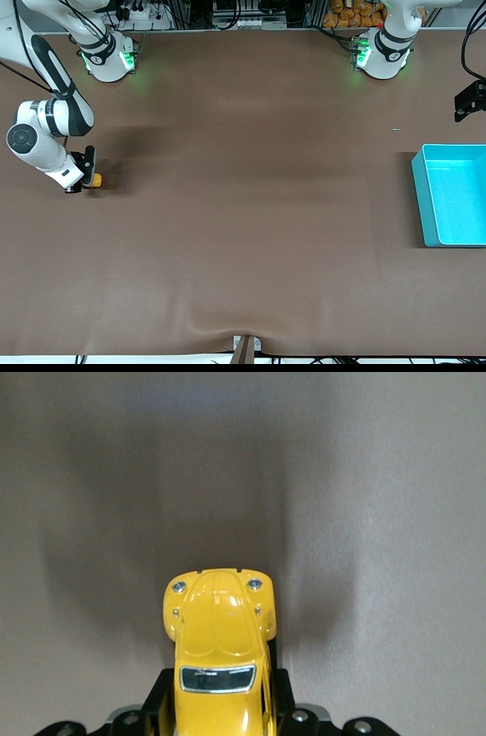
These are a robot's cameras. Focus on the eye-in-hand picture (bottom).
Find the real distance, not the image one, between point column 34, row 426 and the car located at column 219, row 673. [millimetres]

about 129 millimetres

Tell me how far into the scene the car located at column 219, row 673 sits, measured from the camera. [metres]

about 0.127 metres

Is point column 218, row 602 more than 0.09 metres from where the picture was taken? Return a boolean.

true

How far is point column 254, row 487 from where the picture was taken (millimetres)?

about 147 millimetres

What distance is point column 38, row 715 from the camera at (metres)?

about 0.178 metres

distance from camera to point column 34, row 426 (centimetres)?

about 15.1 centimetres

